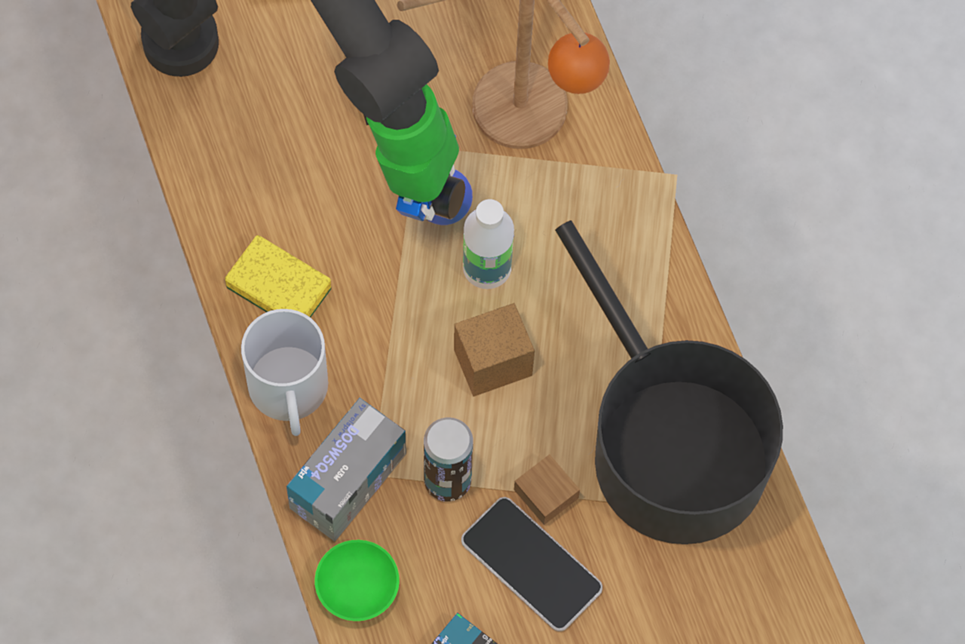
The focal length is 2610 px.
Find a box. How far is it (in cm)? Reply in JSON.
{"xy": [347, 469], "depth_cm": 283.1}
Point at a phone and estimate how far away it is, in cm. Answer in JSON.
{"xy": [531, 564], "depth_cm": 287.0}
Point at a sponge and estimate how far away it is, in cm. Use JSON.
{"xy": [277, 280], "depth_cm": 297.4}
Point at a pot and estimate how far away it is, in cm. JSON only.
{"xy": [679, 427], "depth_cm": 293.6}
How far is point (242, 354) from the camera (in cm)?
285.0
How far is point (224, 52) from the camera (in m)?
3.114
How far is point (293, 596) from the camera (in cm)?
357.5
